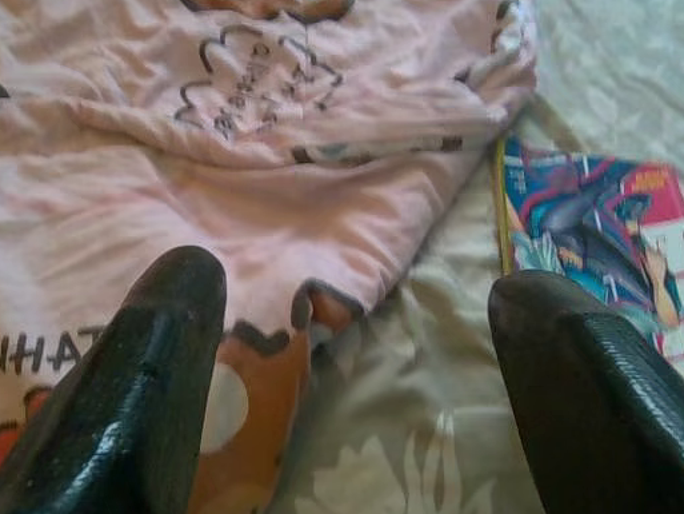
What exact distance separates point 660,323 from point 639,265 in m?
0.044

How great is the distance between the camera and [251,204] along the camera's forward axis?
0.354 meters

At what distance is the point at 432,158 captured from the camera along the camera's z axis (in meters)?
0.373

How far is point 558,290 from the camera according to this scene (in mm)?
85

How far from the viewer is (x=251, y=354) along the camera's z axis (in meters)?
0.269

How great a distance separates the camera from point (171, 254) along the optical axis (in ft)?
0.323

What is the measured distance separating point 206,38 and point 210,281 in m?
0.405

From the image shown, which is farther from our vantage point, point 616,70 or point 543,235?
point 616,70

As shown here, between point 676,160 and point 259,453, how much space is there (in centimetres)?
40.2

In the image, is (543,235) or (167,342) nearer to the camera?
(167,342)

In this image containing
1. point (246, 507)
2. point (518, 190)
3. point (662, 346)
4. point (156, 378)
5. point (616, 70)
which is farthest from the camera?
point (616, 70)

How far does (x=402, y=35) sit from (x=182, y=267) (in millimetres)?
433

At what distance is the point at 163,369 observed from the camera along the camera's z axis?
0.064 m

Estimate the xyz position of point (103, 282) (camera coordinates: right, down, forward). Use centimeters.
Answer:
(-13.4, 1.4, 30.0)

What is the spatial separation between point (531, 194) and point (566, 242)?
4.4 centimetres

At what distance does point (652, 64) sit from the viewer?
0.519 metres

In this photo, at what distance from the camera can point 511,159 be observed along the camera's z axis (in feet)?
1.359

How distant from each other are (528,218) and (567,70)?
197 millimetres

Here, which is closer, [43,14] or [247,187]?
[247,187]

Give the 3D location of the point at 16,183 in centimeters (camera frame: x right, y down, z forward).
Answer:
(-20.3, -4.6, 32.9)

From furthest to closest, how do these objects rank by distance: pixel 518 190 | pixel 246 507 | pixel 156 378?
1. pixel 518 190
2. pixel 246 507
3. pixel 156 378

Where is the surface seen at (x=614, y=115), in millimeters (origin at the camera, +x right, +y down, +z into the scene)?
(233, -121, 475)

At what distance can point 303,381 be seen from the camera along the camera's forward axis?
0.896 feet
